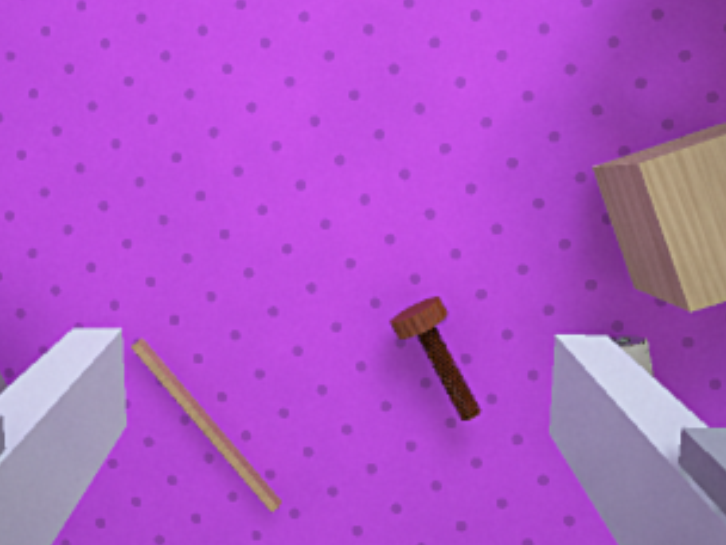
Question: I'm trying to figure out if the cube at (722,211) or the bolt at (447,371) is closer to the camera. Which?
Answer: The cube

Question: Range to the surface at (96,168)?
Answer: 24.7cm

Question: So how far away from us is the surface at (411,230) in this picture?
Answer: 24.7cm

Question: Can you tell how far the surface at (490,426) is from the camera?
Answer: 25.5cm

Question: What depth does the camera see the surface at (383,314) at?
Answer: 25.1cm

